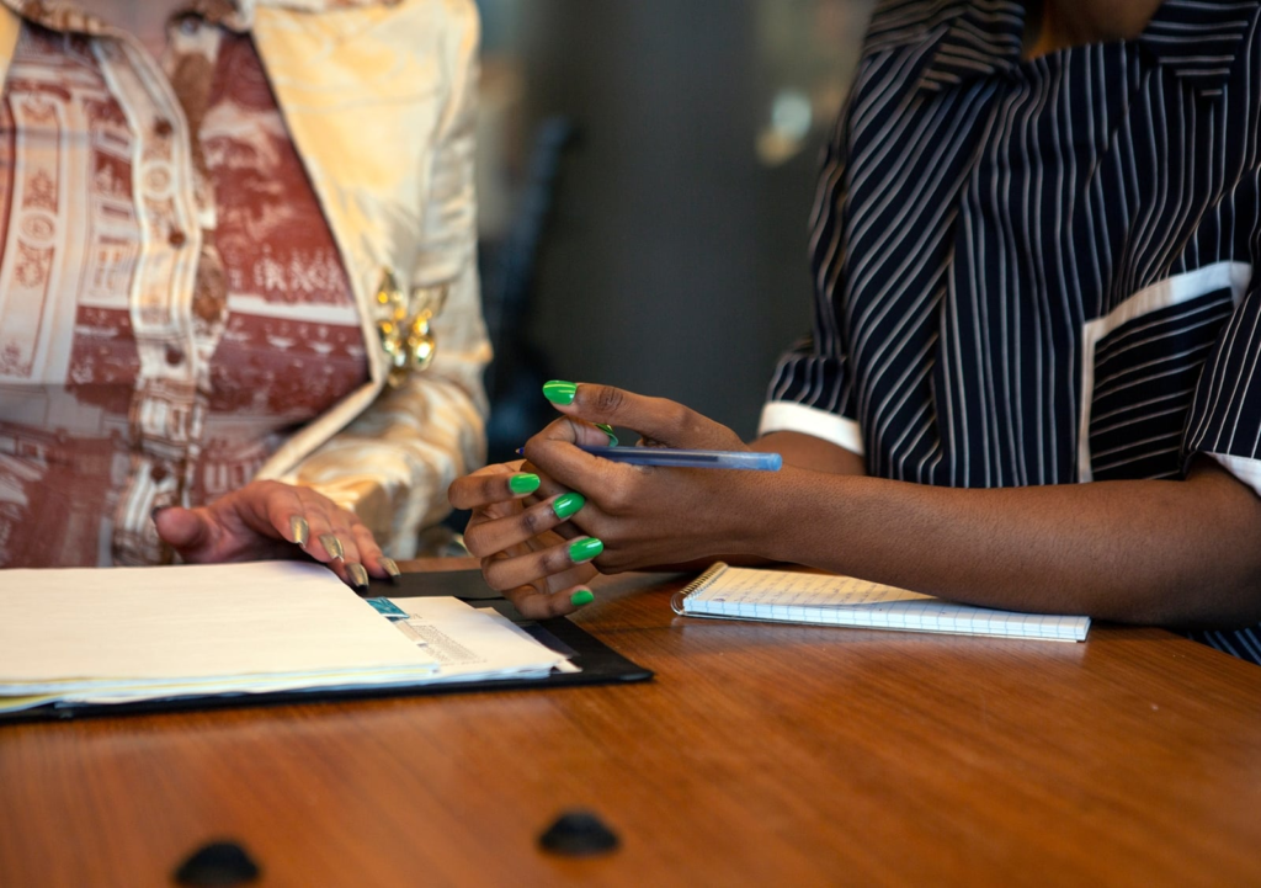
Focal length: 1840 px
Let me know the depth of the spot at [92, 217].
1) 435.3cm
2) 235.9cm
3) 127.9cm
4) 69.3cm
3
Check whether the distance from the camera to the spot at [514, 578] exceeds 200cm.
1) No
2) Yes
1
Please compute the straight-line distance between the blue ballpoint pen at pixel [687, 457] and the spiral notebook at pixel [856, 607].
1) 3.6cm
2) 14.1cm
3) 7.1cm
2
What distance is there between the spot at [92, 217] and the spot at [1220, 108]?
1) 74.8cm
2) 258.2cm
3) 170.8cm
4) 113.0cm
1
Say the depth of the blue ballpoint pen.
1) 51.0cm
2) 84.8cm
2
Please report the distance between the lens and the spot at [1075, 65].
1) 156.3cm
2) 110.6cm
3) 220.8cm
2
